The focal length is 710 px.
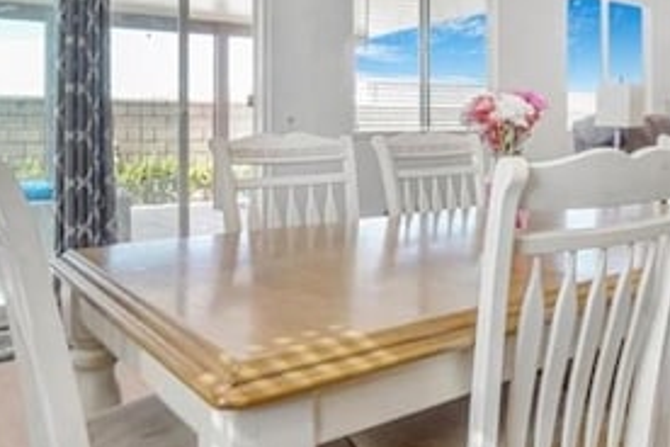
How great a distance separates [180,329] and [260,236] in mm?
814

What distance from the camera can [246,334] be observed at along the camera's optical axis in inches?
43.8

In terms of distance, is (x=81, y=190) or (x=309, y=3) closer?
(x=81, y=190)

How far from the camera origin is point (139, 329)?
123cm

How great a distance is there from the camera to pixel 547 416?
113cm

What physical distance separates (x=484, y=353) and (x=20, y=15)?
3663mm

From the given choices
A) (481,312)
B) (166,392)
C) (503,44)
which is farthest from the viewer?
(503,44)

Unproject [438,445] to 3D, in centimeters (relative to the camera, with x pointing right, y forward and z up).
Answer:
(20, 132, -40)

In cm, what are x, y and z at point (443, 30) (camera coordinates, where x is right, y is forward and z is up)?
(85, 541, 151)

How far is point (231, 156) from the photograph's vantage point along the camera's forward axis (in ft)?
7.12

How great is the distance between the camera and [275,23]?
179 inches

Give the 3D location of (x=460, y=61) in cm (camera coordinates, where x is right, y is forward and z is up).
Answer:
(101, 555, 130)

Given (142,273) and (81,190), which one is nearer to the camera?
(142,273)

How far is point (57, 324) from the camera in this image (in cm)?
116

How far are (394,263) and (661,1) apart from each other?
6.80 metres

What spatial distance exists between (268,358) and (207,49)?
368 cm

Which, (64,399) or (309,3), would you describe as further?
(309,3)

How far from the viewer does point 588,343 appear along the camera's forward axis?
112cm

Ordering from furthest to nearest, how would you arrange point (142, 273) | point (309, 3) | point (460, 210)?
1. point (309, 3)
2. point (460, 210)
3. point (142, 273)

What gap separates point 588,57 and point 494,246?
623 cm

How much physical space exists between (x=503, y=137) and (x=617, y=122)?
4.64 m

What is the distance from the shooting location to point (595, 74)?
260 inches

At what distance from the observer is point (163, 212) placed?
4.36m
